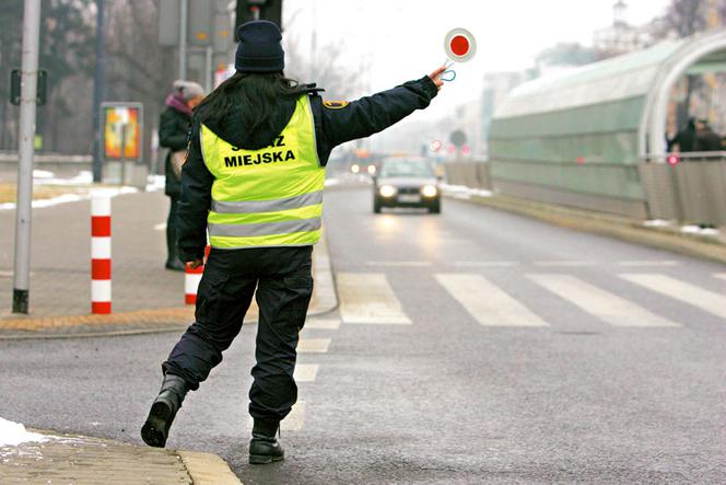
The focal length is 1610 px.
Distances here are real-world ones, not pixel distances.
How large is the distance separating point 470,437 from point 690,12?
61826 mm

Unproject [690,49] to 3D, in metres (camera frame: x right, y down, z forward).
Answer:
(5.77, -3.39, 28.38)

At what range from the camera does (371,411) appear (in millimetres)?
7516

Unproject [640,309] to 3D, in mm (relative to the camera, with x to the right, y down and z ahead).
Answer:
(2279, 549, 13250)

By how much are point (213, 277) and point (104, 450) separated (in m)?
0.82

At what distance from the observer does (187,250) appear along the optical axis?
632 cm

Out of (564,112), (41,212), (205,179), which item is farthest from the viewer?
(564,112)

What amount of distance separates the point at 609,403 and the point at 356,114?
8.09 feet

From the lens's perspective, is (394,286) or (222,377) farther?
(394,286)

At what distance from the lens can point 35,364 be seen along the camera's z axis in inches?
357

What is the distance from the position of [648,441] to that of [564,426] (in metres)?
0.50

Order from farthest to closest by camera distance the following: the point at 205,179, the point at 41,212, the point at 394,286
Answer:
the point at 41,212 → the point at 394,286 → the point at 205,179

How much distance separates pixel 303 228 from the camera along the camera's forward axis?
243 inches

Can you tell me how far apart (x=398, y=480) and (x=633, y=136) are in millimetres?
23417

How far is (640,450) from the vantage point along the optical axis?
6.52 metres

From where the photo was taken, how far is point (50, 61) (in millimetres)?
78750

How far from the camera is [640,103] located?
93.5ft

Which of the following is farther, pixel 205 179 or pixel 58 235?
pixel 58 235

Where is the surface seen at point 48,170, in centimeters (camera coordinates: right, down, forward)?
(-1179, -271, 6044)

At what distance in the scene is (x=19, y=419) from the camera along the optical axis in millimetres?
7070

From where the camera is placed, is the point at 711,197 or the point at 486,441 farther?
the point at 711,197

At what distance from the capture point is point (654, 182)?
27219mm

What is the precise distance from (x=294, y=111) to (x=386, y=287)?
30.4 feet
